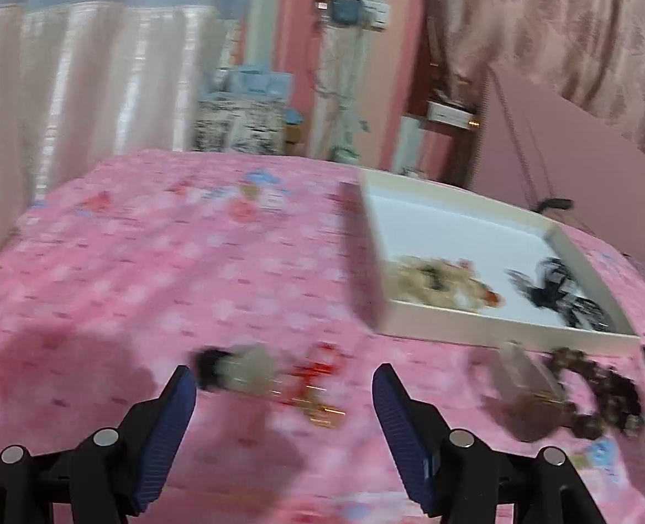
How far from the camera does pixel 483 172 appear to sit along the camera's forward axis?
3.327 feet

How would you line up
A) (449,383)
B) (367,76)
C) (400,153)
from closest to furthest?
(449,383)
(367,76)
(400,153)

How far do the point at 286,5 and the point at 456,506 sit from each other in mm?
1166

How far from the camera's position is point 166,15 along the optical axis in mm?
396

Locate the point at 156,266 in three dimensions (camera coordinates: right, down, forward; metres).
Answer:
(-0.128, 0.002, 0.244)

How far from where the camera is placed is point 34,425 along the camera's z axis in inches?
4.79

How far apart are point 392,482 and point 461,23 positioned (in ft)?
3.84

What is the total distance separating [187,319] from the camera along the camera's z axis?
21.1 cm

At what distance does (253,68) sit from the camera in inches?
36.78

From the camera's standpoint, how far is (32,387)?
13.8 centimetres

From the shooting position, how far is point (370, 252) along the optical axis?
304mm

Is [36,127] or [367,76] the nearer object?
[36,127]

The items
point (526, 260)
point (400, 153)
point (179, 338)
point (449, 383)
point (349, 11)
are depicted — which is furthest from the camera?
point (400, 153)

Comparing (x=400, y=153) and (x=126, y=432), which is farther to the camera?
(x=400, y=153)

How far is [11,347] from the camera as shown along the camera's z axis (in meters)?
0.15

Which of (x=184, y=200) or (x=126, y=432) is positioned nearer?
(x=126, y=432)

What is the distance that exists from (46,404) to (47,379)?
18 mm

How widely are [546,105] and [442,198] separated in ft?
3.08

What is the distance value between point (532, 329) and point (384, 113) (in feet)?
3.22

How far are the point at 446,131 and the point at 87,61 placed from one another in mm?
1088

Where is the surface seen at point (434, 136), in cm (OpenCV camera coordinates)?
(39.9, -43.9, 109.8)

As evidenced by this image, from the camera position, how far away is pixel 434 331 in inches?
9.48

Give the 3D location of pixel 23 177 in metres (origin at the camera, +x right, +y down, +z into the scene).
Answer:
(-0.332, -0.107, 0.267)
